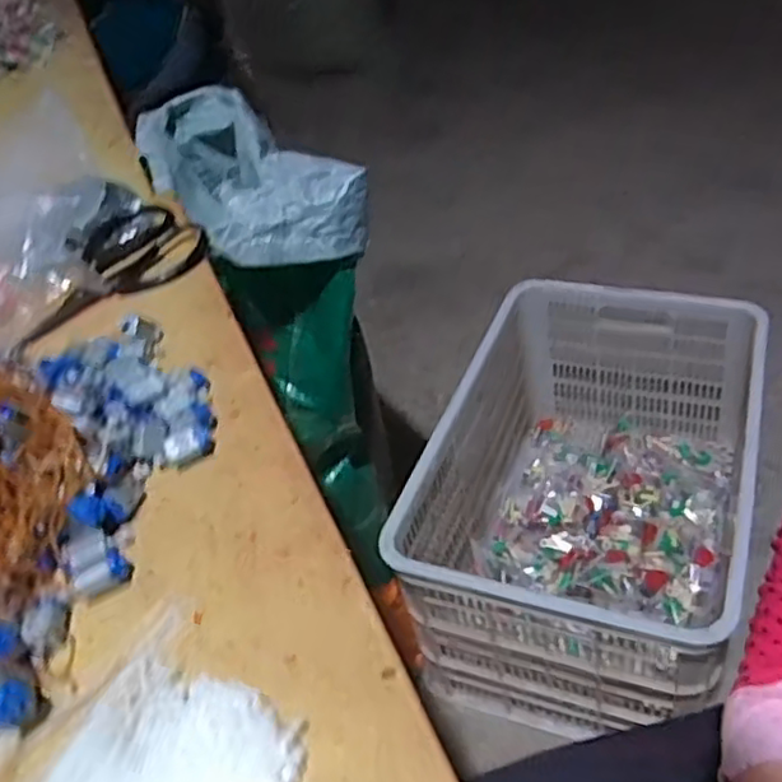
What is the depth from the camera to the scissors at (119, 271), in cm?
65.1
